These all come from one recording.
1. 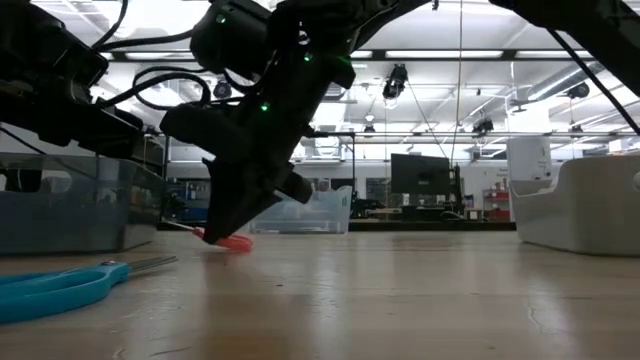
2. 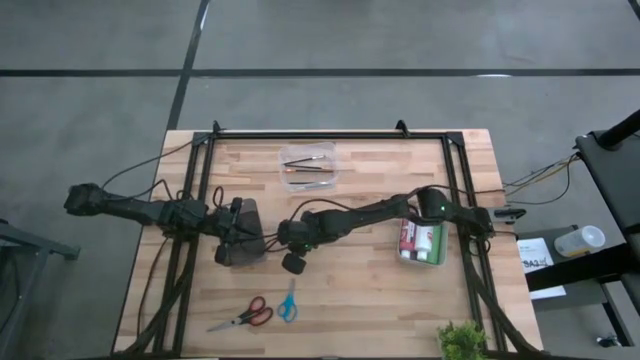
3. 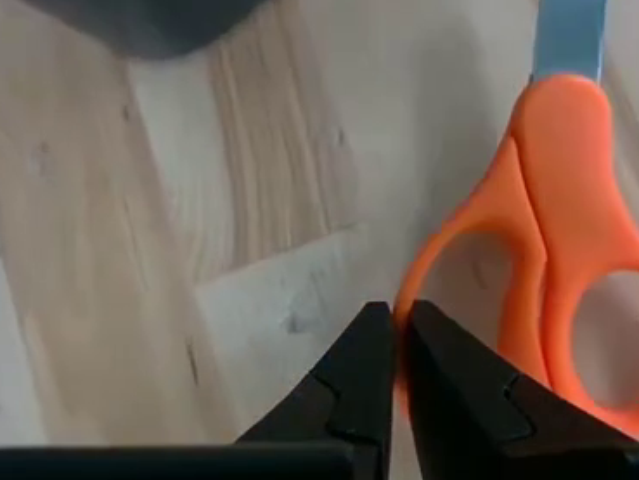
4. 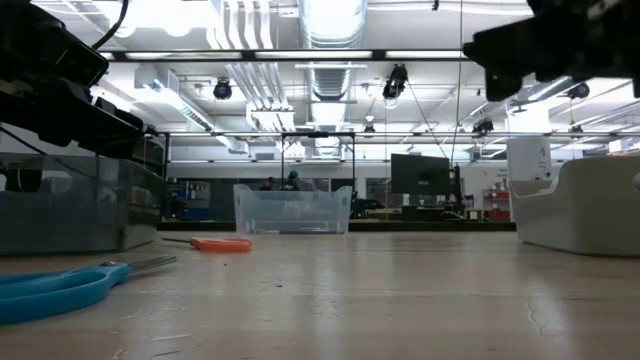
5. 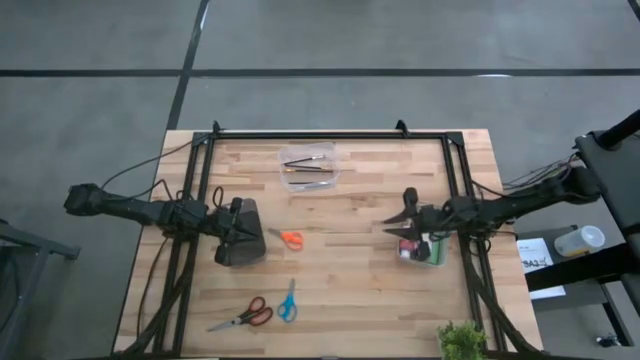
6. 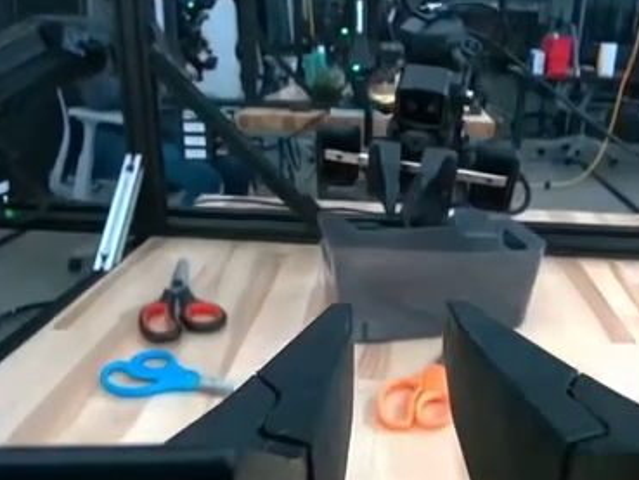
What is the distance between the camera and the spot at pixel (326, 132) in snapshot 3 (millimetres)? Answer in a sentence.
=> The spot at pixel (326, 132) in snapshot 3 has a depth from the camera of 132 millimetres.
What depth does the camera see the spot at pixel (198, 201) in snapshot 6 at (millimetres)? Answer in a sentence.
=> The camera is separated from the spot at pixel (198, 201) in snapshot 6 by 865 millimetres.
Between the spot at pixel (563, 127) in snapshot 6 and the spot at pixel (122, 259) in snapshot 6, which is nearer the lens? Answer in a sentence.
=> Of the two, the spot at pixel (122, 259) in snapshot 6 and the spot at pixel (563, 127) in snapshot 6, the one nearest the camera is the spot at pixel (122, 259) in snapshot 6.
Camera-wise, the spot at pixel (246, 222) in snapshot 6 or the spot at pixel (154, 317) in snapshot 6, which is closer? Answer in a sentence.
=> Weighing the spot at pixel (246, 222) in snapshot 6 against the spot at pixel (154, 317) in snapshot 6 for camera distance, the nearer is the spot at pixel (154, 317) in snapshot 6.
